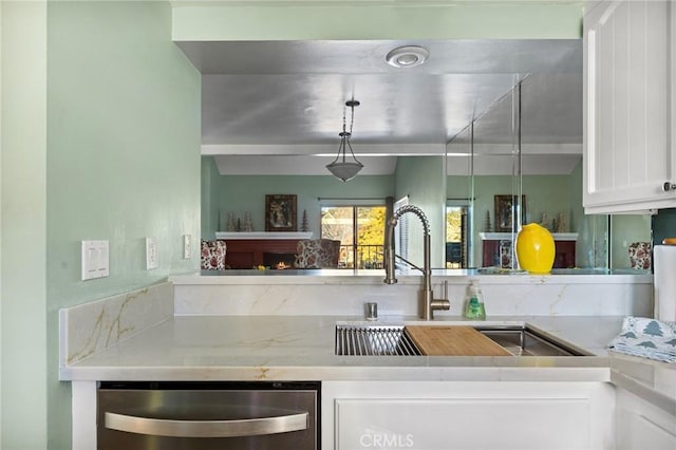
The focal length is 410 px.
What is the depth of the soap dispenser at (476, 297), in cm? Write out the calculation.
Opposite edges: (474, 280), (474, 319)
Real size ≈ 15.1 cm
Apparent size = 319 − 280 = 39 px
Depth = focal length × real size ÷ apparent size = 410 × 15.1 ÷ 39 = 158.7 cm
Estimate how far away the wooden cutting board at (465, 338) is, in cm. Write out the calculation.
Opposite edges: (405, 326), (511, 354)
Real size ≈ 34.7 cm
Apparent size = √((511 − 405)² + (354 − 326)²) = 110 px
Depth = focal length × real size ÷ apparent size = 410 × 34.7 ÷ 110 = 129.3 cm
